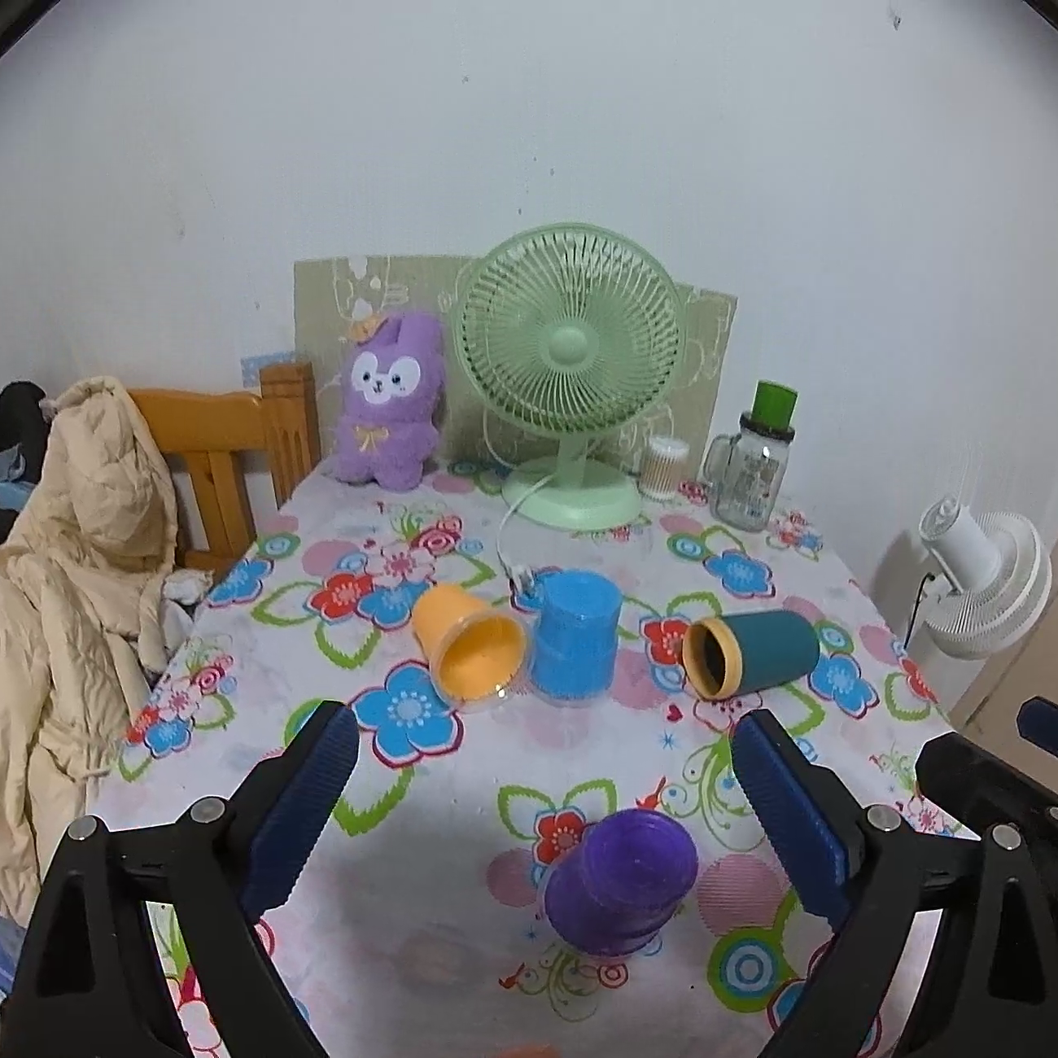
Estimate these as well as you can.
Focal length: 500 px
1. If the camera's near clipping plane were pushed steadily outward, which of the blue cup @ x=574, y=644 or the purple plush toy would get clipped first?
The blue cup
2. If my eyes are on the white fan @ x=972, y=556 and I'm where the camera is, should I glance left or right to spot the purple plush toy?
Left
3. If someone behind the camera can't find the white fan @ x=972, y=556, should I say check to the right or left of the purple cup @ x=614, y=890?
Right
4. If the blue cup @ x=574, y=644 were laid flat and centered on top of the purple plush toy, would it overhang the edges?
No
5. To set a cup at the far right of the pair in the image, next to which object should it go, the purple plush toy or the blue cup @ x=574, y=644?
The blue cup
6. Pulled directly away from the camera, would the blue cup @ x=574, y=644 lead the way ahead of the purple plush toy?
No
